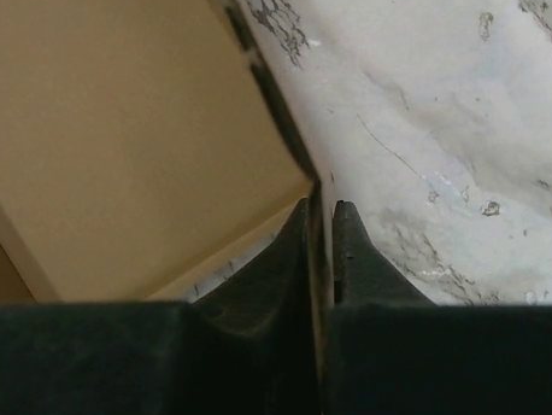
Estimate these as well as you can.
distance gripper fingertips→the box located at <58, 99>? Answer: 5.7 inches.
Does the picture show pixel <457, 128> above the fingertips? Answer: Yes.
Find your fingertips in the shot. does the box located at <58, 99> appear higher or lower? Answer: Higher.
